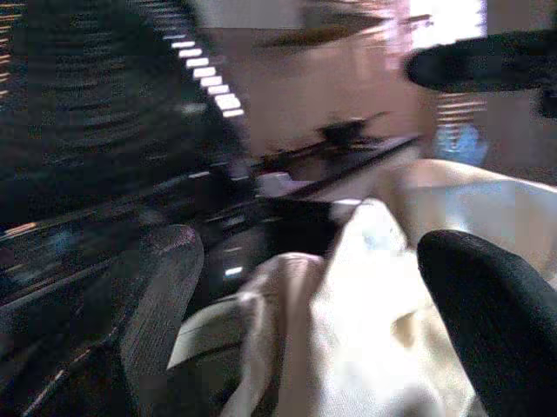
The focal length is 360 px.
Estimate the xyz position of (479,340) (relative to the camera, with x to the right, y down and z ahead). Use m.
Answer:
(0.042, 0.028, 0.074)

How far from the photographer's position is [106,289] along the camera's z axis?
0.229 ft

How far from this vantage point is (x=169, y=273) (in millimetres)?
80

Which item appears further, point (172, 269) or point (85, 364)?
point (172, 269)

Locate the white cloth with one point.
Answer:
(348,330)

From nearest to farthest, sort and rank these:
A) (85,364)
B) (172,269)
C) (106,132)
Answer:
(85,364)
(172,269)
(106,132)

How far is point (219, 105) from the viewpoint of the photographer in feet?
1.77

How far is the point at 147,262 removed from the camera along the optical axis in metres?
0.08

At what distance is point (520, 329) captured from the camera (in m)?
0.06

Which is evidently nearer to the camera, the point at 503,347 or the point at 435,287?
the point at 503,347

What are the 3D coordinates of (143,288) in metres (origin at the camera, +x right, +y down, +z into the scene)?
(-0.027, 0.016, 0.069)

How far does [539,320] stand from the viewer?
6.3cm

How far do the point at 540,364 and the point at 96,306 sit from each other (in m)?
0.08

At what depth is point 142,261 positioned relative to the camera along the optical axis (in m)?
0.08

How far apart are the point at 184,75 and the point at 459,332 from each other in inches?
20.85

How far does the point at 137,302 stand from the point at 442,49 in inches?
7.90

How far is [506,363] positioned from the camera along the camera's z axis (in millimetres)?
66
